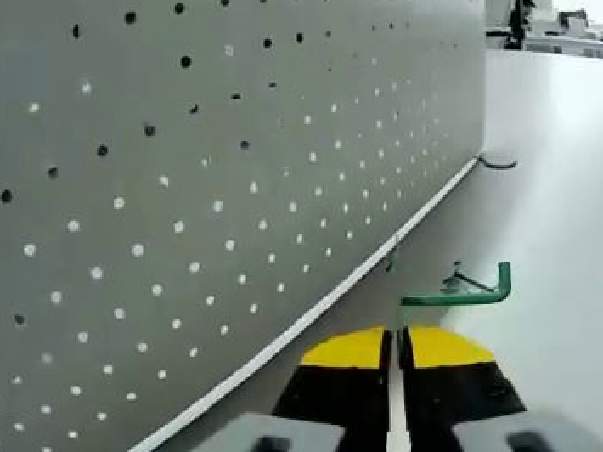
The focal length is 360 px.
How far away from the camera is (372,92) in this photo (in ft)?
0.850

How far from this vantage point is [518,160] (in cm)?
45.1

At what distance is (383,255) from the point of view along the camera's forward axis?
336 mm

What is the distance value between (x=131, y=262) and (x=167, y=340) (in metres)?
0.055

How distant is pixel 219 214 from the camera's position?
19.9 cm

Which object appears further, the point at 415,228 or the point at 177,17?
the point at 415,228

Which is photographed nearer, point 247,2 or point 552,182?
point 247,2

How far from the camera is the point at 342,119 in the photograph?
9.65 inches

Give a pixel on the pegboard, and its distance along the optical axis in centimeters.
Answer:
(182, 136), 16.8 centimeters

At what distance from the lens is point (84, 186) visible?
0.461 feet

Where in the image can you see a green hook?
[474, 298]

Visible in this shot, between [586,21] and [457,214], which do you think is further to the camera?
[586,21]

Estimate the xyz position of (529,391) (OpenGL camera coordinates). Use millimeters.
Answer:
(136, -117, -182)

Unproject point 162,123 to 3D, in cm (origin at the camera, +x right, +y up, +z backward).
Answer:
(-6.8, 4.5, -15.8)

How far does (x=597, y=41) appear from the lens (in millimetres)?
2131

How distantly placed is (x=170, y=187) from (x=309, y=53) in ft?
0.384

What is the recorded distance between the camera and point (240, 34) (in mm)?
169

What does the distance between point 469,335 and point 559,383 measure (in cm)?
7.8

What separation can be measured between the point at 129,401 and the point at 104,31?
19.5 centimetres
